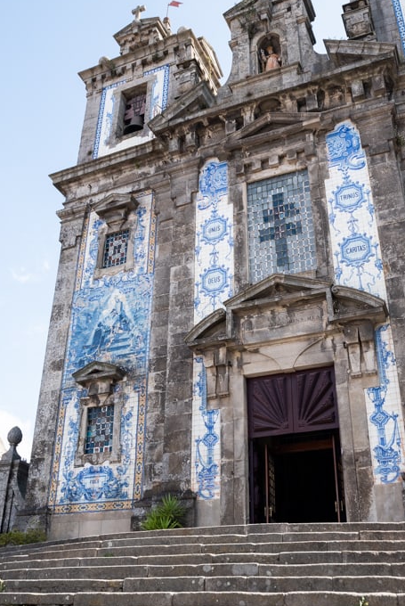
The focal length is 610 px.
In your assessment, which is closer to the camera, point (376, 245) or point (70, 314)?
point (376, 245)

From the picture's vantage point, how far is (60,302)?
14.2 metres

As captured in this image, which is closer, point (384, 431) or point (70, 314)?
point (384, 431)

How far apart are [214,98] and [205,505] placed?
31.5 feet

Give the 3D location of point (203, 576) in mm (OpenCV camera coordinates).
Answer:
(8, 2505, 5574)

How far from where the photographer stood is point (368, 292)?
34.9 feet

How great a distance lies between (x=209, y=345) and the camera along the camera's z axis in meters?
11.4

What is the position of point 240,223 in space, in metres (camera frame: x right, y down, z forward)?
(0.78, -1.63, 12.67)

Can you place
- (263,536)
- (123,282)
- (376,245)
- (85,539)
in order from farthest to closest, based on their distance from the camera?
(123,282), (376,245), (85,539), (263,536)

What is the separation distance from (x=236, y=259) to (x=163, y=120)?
4.39 metres

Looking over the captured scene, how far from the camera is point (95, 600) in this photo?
5.40 metres

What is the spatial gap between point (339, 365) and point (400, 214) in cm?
302

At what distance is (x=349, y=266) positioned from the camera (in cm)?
1117

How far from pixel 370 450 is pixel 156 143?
899 cm

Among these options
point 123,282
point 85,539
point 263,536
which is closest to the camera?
point 263,536

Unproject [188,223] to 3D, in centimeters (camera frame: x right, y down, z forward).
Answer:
(-31, -171, 1328)

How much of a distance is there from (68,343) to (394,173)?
25.0 ft

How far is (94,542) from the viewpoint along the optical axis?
8.02 m

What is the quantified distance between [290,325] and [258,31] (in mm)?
8206

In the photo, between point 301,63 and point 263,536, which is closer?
point 263,536

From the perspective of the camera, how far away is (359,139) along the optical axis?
12.4 meters

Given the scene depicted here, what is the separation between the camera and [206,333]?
11.6 m

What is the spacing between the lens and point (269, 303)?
36.8ft
